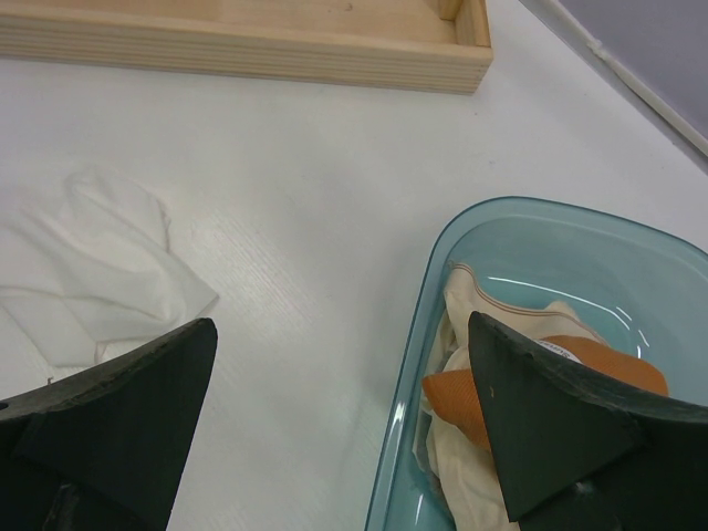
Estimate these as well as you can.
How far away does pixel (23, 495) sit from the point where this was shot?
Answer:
Around 6.6 cm
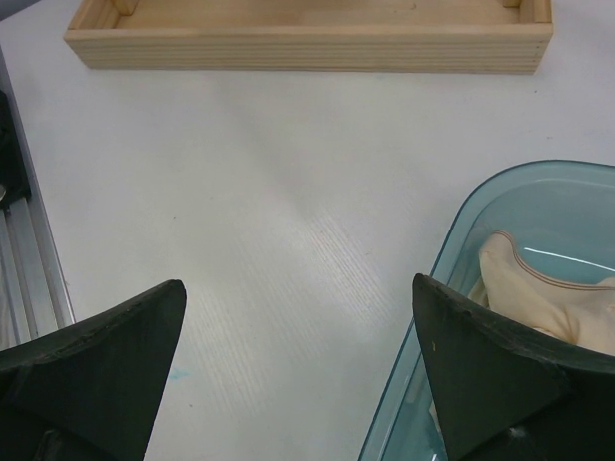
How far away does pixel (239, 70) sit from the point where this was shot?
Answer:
Around 49.6 cm
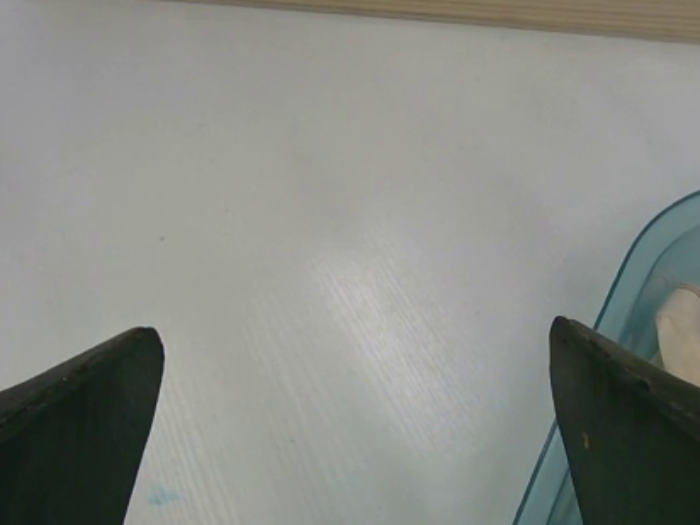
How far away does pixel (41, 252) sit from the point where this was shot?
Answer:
Around 45.5 cm
